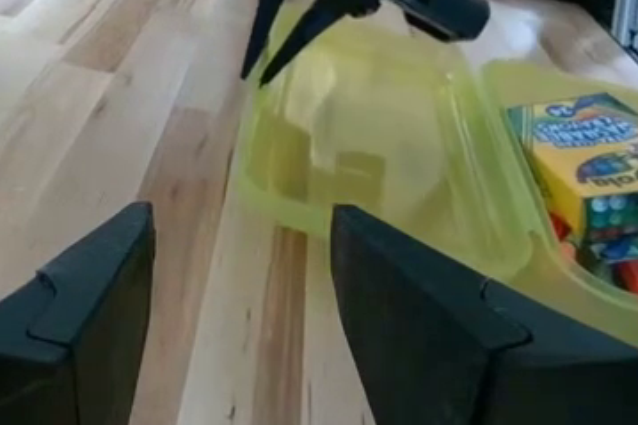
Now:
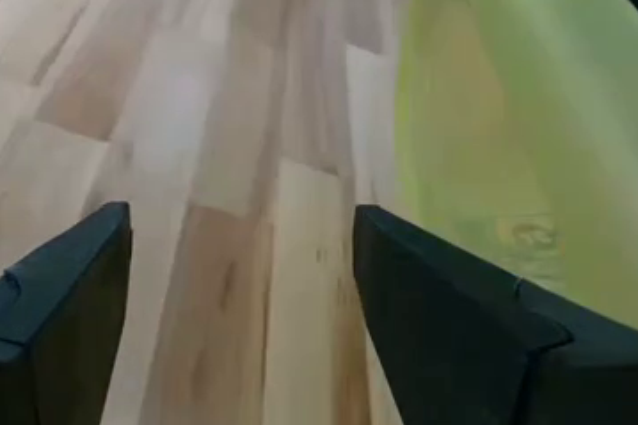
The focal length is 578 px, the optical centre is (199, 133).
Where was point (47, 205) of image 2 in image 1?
[67, 106]
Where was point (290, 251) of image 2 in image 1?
[252, 131]
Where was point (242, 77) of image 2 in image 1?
[223, 35]
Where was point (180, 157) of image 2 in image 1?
[168, 81]
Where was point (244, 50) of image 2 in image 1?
[226, 20]
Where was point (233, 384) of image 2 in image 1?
[199, 197]
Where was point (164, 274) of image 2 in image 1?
[151, 141]
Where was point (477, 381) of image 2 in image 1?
on the gripper
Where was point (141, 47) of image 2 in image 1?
[142, 21]
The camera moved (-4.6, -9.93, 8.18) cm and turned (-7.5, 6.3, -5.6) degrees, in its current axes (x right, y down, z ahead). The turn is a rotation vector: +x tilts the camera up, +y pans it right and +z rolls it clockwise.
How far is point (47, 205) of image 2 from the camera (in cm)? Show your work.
Same point in image 1: (67, 106)
Lens distortion: small
Corrected for the turn = (67, 106) rotated by (7.5, -6.3, 5.6) degrees = (3, 10)
Parallax in y = 10 - 205 = -195 px
Pixels from centre = 10 - 133 = -123 px
Depth = (focal length * move down - pixels from centre * move ahead) / parallax = (578 * (-9.93) - (-123) * 8.18) / (-195) = (-5739.54 - (-1006.14)) / (-195) = -4733.4 / (-195) = 24.3 cm
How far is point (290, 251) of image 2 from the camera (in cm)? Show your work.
Same point in image 1: (252, 131)
Lens distortion: small
Corrected for the turn = (252, 131) rotated by (7.5, -6.3, 5.6) degrees = (192, 57)
Parallax in y = 57 - 251 = -194 px
Pixels from centre = 57 - 133 = -76 px
Depth = (focal length * move down - pixels from centre * move ahead) / parallax = (578 * (-9.93) - (-76) * 8.18) / (-194) = (-5739.54 - (-621.68)) / (-194) = -5117.86 / (-194) = 26.4 cm
